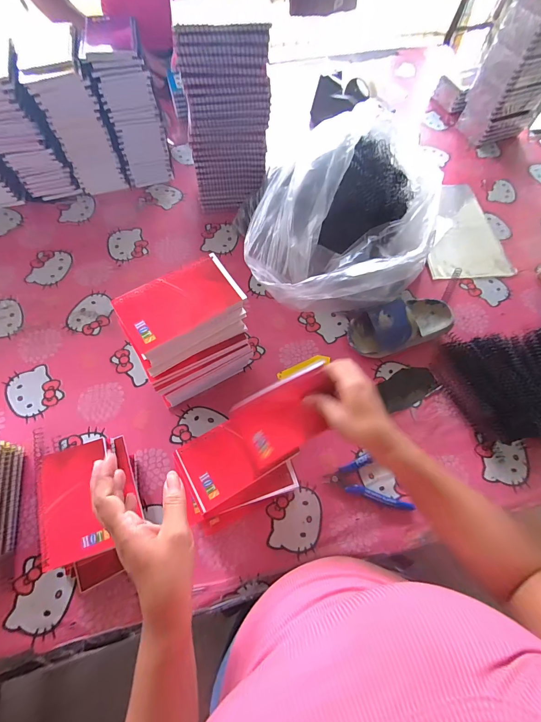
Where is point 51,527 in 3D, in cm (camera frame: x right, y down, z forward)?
(-25.6, 19.4, 37.8)

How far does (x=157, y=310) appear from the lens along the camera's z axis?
1.223ft

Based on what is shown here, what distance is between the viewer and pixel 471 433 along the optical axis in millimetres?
497

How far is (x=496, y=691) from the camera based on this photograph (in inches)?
6.59

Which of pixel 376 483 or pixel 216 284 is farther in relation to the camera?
pixel 376 483

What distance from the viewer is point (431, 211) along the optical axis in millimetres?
503

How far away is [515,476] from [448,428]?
106 mm

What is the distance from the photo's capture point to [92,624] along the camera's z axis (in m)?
0.386

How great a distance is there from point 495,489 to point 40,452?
2.051 ft

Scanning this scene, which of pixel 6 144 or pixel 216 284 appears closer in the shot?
pixel 216 284

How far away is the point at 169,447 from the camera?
471 millimetres

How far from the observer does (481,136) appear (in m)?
0.799

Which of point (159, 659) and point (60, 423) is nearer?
point (159, 659)

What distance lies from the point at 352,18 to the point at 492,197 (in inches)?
53.89

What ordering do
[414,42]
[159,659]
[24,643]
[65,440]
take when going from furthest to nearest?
[414,42] → [65,440] → [24,643] → [159,659]

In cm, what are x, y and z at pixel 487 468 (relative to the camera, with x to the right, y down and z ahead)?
(31.4, 15.6, 48.0)

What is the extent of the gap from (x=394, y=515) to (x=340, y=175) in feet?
1.607

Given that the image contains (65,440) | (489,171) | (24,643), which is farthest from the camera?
(489,171)

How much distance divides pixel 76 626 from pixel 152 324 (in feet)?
1.197

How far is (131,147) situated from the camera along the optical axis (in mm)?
628

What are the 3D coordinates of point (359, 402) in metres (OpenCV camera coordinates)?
(0.101, 0.047, 0.370)

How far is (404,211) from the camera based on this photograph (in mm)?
517

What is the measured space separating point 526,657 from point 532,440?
15.68 inches
